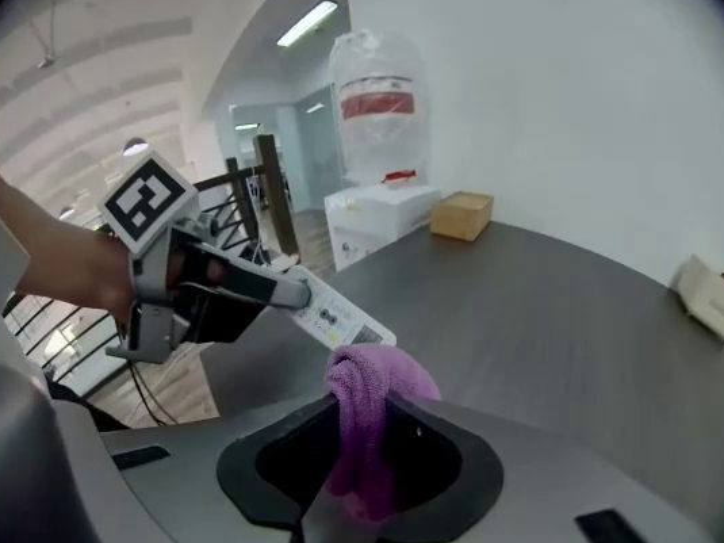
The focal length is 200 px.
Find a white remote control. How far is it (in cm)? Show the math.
Pixel: (330, 318)
Edges: (317, 339), (347, 299)
Apparent size = √((347 - 317)² + (339 - 299)²) = 50 px
True size ≈ 4.4 cm
Distance = focal length × true size / apparent size = 200 × 4.4 / 50 = 17.6 cm
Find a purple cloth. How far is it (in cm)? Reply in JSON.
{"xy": [360, 373], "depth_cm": 10.1}
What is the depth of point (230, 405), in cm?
18.0
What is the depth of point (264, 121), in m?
3.173
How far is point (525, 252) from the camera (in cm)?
39.4
